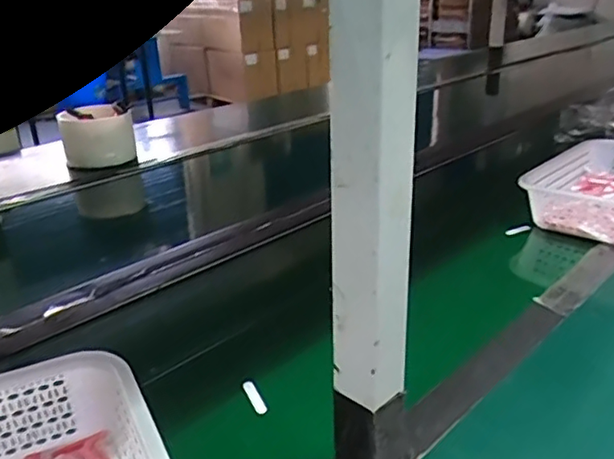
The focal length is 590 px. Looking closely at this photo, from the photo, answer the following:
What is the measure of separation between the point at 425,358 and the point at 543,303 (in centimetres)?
33.6

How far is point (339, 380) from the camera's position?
1.501 feet

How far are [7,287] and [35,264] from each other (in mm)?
69

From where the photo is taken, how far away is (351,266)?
0.41 m

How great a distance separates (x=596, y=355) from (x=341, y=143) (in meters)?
0.44

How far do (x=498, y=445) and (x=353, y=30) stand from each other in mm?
398

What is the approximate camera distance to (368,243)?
0.39 meters

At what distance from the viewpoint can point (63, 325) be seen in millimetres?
746

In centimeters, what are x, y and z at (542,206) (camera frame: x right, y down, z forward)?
(39.2, -3.8, 97.8)

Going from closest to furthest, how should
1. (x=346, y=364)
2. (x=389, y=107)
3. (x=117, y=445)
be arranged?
(x=389, y=107)
(x=346, y=364)
(x=117, y=445)

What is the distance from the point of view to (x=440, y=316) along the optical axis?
1.05m

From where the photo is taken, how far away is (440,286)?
106.5 cm

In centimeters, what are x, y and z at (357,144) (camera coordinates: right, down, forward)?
(3.2, -5.4, 37.3)

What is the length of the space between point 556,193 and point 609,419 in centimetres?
47.1

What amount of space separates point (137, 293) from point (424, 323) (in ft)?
1.70

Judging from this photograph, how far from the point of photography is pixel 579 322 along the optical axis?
2.247 feet

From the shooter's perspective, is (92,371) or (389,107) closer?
(389,107)

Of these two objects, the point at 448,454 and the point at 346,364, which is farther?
the point at 448,454

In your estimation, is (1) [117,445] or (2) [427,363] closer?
(1) [117,445]

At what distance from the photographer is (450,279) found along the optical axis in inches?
41.80

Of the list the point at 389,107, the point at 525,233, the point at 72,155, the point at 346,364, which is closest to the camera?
the point at 389,107

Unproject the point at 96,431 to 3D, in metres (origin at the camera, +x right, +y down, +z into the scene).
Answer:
(-0.199, 0.191, 0.556)

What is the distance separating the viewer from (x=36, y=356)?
2.319 ft
